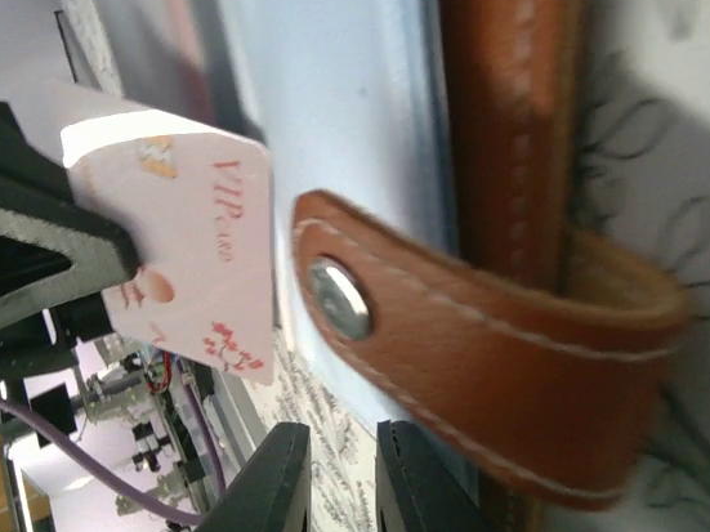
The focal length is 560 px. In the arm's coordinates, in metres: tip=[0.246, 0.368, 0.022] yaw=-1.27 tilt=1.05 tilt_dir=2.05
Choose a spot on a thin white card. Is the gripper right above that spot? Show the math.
Thin white card: pixel (197, 260)
Going straight down, the gripper lands at: (420, 416)
Error right in the picture ~ -0.064 m
Error up in the picture ~ 0.004 m
Picture right, in the arm's axes = (cos(yaw), sin(yaw)) = (cos(-1.27), sin(-1.27)) = (0.296, -0.955)
Picture up, in the arm's axes = (-sin(yaw), cos(yaw)) = (0.955, 0.296)
Move = error right * picture right + error up * picture up = -0.064 * (0.296, -0.955) + 0.004 * (0.955, 0.296) = (-0.015, 0.062) m
Target = tip + move = (0.246, 0.368) + (-0.015, 0.062) = (0.231, 0.430) m
Length of the move = sqrt((-0.015)**2 + 0.062**2) = 0.064 m
Lined up (within 0.02 m)? 0.064 >= 0.02, so no
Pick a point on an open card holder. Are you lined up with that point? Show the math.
Open card holder: pixel (494, 67)
Going straight down, the gripper lands at: (420, 416)
Error right in the picture ~ 0.013 m
Error up in the picture ~ 0.067 m
Picture right, in the arm's axes = (cos(yaw), sin(yaw)) = (cos(-1.27), sin(-1.27)) = (0.296, -0.955)
Picture up, in the arm's axes = (-sin(yaw), cos(yaw)) = (0.955, 0.296)
Move = error right * picture right + error up * picture up = 0.013 * (0.296, -0.955) + 0.067 * (0.955, 0.296) = (0.068, 0.007) m
Target = tip + move = (0.246, 0.368) + (0.068, 0.007) = (0.314, 0.375) m
Length of the move = sqrt(0.068**2 + 0.007**2) = 0.068 m
Lined up (within 0.02 m)? 0.068 >= 0.02, so no
